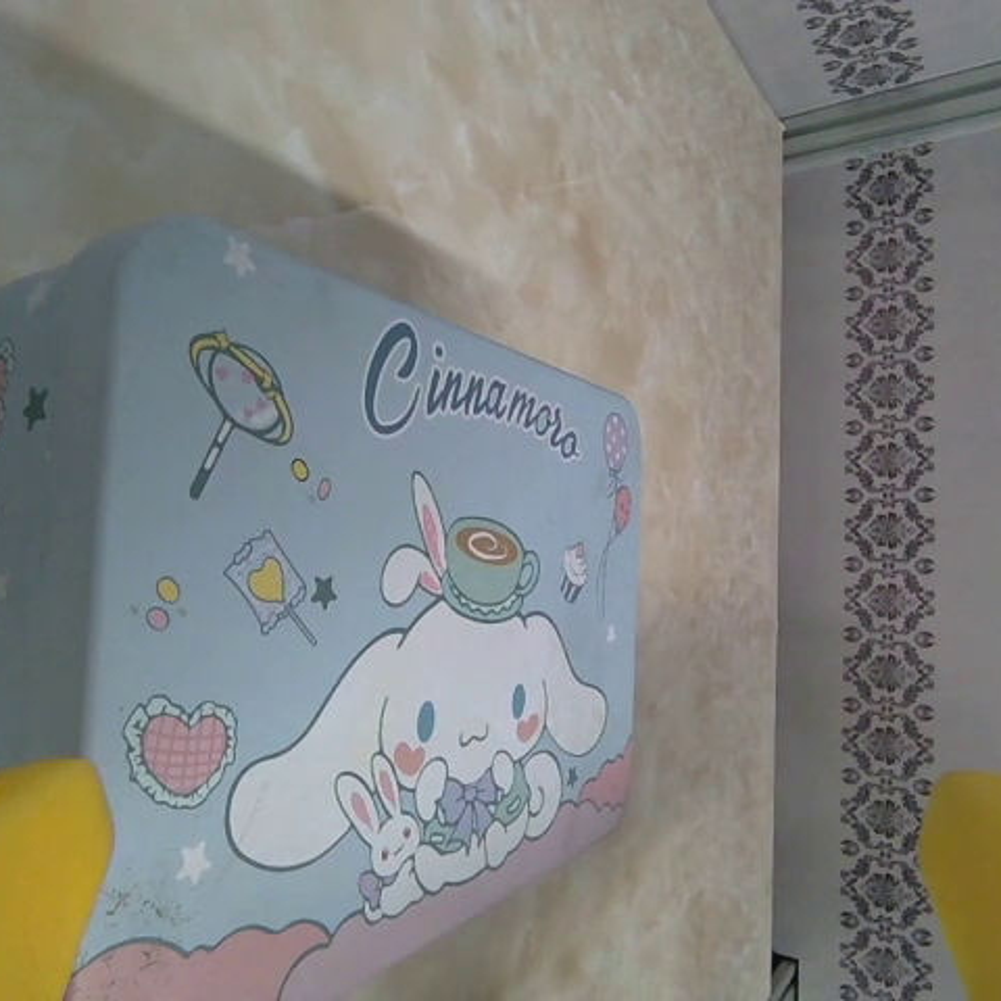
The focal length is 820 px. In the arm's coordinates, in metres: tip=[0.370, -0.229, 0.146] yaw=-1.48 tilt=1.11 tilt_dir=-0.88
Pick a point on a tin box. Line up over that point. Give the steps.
Tin box: pixel (274, 626)
Where the gripper would land: (200, 748)
Error right in the image ≈ 0.014 m
Error up in the image ≈ 0.018 m
Image right, in the arm's axes = (cos(yaw), sin(yaw)) = (cos(-1.48), sin(-1.48)) = (0.091, -0.996)
Image up, in the arm's axes = (-sin(yaw), cos(yaw)) = (0.996, 0.091)
Move = error right × image right + error up × image up = 0.014 × (0.091, -0.996) + 0.018 × (0.996, 0.091) = (0.019, -0.012) m
Target = tip + move = (0.370, -0.229) + (0.019, -0.012) = (0.389, -0.241) m
Distance to move = √(0.019² + (-0.012)²) = 0.022 m
Lined up to begin with (within 0.02 m)? 0.022 ≥ 0.02, so no
